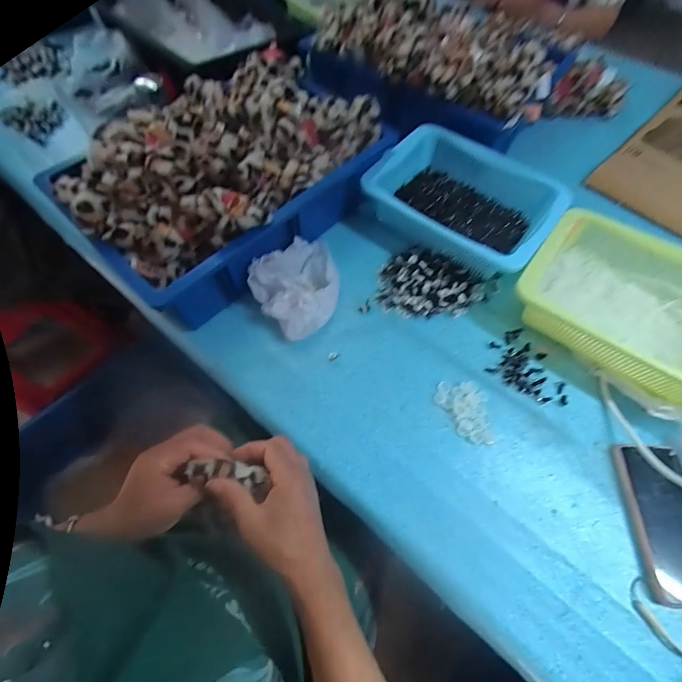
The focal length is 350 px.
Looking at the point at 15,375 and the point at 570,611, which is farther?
the point at 15,375

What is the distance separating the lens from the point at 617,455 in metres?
0.44

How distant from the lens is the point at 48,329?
1.07 meters

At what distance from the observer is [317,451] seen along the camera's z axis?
0.44 m

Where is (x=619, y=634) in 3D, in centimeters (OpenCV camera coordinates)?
(29.0, 30.5, 36.6)

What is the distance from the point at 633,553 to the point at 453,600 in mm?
212

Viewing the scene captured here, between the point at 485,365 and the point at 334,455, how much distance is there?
24.7 cm

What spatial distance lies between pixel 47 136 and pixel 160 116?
348 mm

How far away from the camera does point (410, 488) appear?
427 millimetres

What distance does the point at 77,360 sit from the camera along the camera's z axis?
3.566 ft

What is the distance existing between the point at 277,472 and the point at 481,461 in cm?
26.2

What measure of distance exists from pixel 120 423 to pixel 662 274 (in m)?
1.35

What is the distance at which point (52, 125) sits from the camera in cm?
65.3

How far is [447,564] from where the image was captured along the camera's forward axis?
39.4cm

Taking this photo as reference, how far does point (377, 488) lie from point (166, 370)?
1012 millimetres

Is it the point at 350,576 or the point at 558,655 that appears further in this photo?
the point at 350,576

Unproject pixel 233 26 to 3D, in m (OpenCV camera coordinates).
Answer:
(-0.209, -0.613, 0.685)

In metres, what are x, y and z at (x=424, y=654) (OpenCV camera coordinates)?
(0.191, 0.718, 0.805)

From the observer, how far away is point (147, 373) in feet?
3.84

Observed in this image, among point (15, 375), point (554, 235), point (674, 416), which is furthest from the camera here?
point (15, 375)

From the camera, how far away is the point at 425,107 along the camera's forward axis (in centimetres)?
61.0

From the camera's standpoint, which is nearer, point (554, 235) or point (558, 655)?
point (558, 655)

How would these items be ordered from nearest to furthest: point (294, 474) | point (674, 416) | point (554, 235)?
point (294, 474)
point (674, 416)
point (554, 235)
